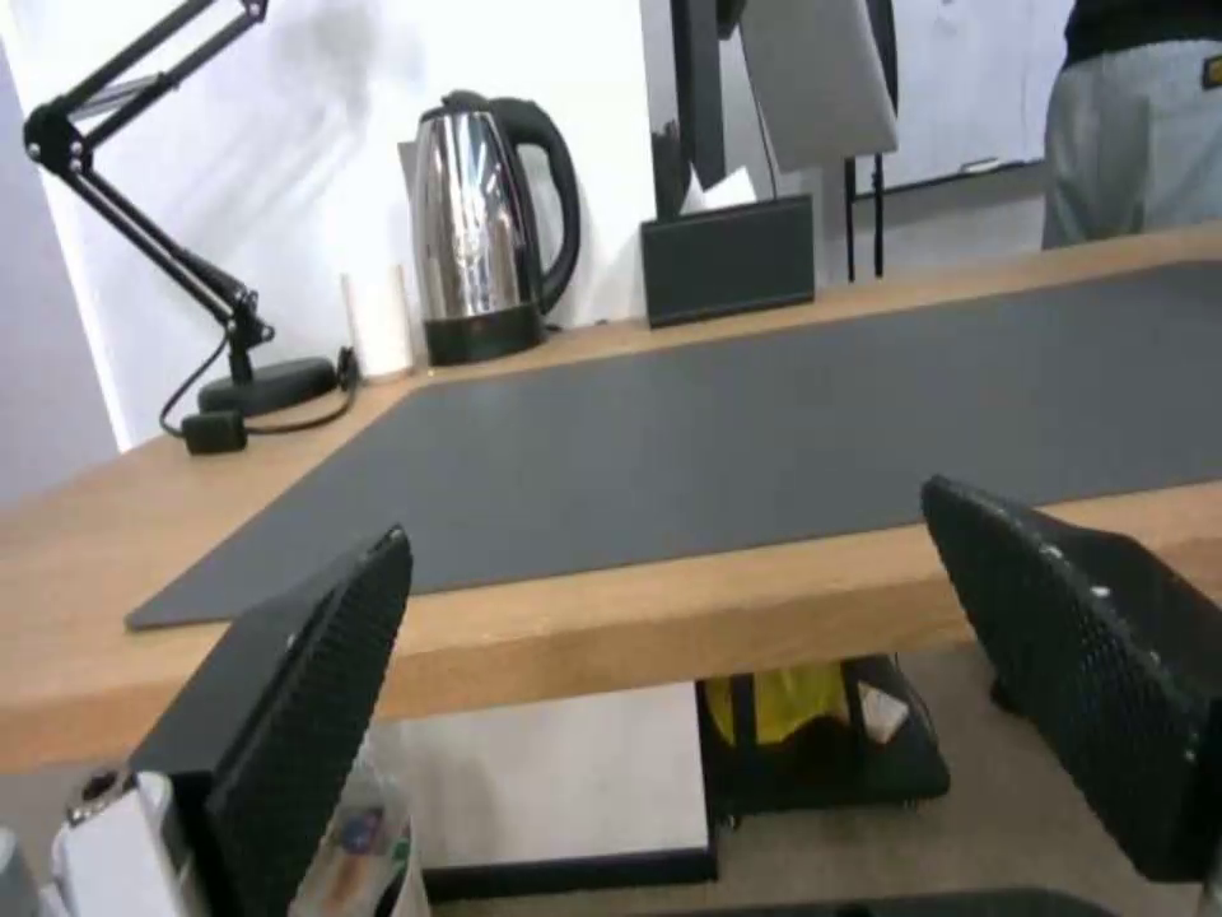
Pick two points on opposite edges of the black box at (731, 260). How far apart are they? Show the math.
Actual size ≈ 19.9 cm
Edge pixels: (644, 276), (813, 246)
Size in pixels = sqrt((813 - 644)^2 + (276 - 246)^2) = 172 px
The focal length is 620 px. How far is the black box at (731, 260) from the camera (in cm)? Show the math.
Distance from the camera = focal length * actual size / size in pixels = 620 * 19.9 / 172 = 71.7 cm
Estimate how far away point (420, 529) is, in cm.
30.4
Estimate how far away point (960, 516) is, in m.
0.110
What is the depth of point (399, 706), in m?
0.217
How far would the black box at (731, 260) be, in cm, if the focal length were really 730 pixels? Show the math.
Distance from the camera = focal length * actual size / size in pixels = 730 * 19.9 / 172 = 84.5 cm
